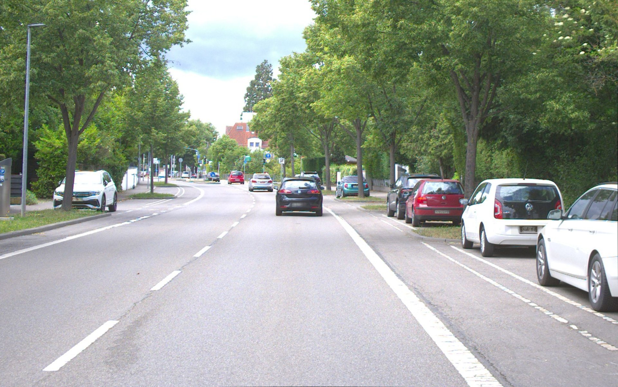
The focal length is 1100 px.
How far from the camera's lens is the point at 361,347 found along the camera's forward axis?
9.86 metres

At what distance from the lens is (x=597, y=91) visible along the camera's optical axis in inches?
1107

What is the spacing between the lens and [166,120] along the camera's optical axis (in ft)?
218

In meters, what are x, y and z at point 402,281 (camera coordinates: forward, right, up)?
(16.07, 1.39, -1.32)

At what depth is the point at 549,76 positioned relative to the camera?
79.3 ft

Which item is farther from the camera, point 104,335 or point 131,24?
point 131,24

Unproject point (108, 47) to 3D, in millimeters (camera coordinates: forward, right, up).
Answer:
(35172, -6322, 4486)

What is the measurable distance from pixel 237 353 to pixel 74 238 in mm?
16646

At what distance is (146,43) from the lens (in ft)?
123

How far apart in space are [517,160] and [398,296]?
24.4 meters

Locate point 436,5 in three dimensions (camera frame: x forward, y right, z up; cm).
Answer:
(2639, 310, 437)

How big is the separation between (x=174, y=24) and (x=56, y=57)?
5.36 meters

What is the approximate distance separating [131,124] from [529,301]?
5217cm

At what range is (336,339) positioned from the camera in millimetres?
10379

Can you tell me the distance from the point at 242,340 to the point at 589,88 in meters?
20.3

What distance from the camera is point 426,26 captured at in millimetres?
25451

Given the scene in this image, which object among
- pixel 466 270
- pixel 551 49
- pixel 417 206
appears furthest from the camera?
pixel 417 206

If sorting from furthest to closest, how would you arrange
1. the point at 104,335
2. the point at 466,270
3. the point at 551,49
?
the point at 551,49 > the point at 466,270 > the point at 104,335

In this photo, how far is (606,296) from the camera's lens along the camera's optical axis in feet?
40.3

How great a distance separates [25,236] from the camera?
1017 inches

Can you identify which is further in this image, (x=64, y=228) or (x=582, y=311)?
(x=64, y=228)

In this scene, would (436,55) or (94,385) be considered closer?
(94,385)

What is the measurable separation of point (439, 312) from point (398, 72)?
16954 mm
